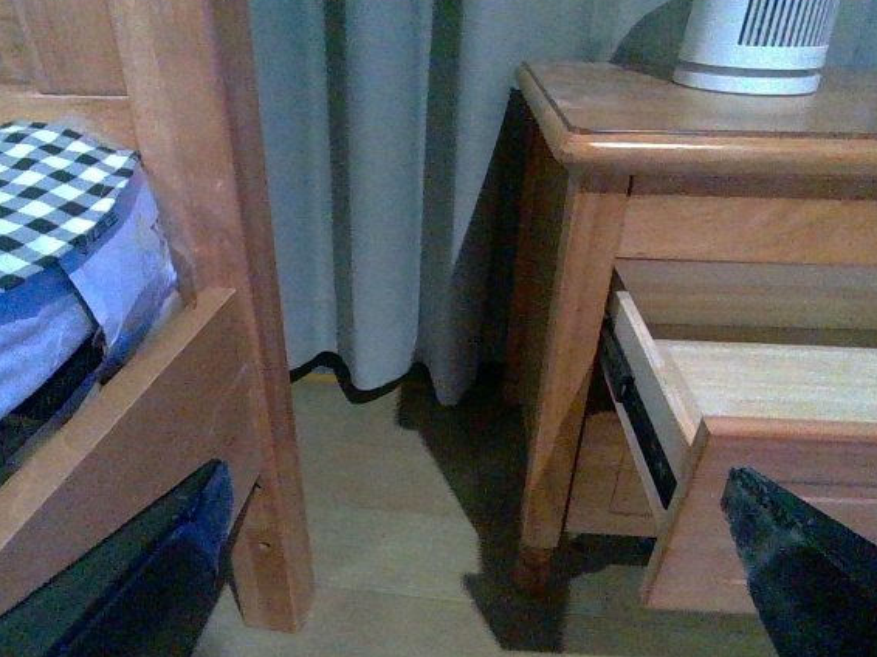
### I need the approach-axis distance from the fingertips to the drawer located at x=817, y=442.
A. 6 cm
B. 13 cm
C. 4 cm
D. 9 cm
B

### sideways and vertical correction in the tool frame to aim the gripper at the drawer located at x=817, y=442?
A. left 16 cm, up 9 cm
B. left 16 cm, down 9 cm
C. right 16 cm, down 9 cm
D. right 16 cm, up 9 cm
C

